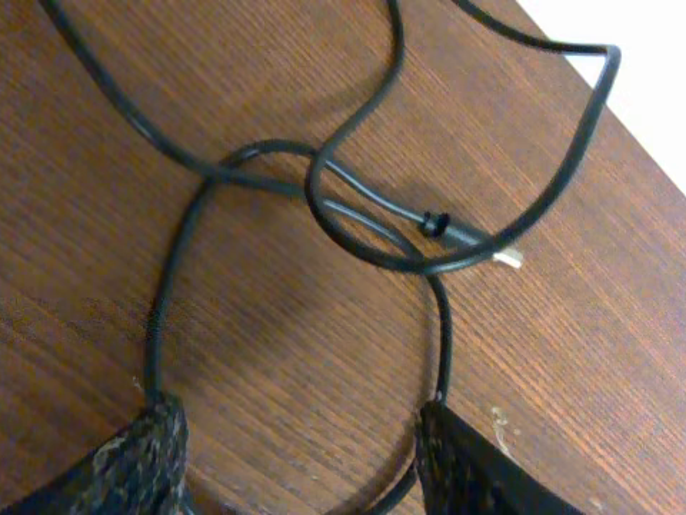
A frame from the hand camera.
Query: Which of the two, pixel (445, 471) or pixel (297, 165), is further from the camera?
Result: pixel (297, 165)
Query: depth of pixel (199, 256)
Give it in centimetres. A rough figure will do.
Result: 11 centimetres
Query: pixel (486, 128) further from lens than pixel (2, 82)
Result: yep
Query: Range to pixel (499, 288) in centimetres? A rough figure will do.
Result: 16 centimetres
Query: Camera distance of pixel (303, 366) in centimetres? A rough figure will do.
Result: 12 centimetres
Query: How far are pixel (199, 256) and pixel (297, 165) from each other in centimetres? A rough figure will do.
Result: 4 centimetres
